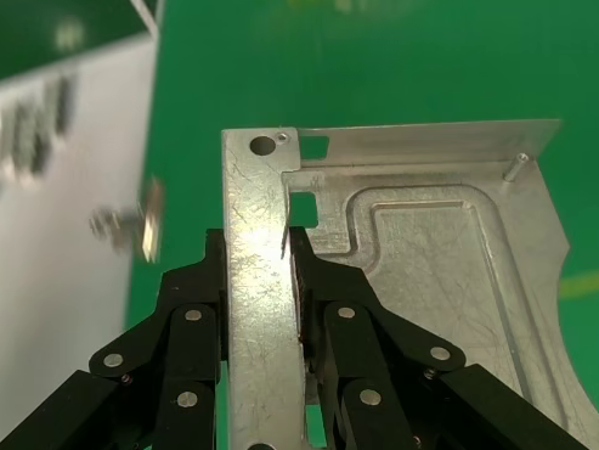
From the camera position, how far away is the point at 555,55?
1.415ft

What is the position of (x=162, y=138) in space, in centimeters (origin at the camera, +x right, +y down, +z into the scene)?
(-13.0, -8.2, 48.6)

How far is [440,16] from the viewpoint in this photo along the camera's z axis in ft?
1.560

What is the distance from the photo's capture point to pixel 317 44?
0.494m

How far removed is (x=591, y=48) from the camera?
42.7cm

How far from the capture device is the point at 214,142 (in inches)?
18.46

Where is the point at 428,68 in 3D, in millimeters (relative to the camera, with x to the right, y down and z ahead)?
(103, -128, 454)

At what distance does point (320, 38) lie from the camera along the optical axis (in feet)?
1.631

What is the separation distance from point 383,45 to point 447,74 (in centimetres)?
6.5

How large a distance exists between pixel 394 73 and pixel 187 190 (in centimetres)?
19.9

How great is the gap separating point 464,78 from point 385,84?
60mm

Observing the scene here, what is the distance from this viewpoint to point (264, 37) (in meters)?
0.515

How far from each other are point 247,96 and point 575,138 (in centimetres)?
26.0

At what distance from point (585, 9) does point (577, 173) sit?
0.148 metres

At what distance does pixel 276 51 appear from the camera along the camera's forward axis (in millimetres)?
502

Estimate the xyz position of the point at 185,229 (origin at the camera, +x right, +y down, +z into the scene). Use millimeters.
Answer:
(-96, 4, 435)

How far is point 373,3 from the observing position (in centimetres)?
50.1
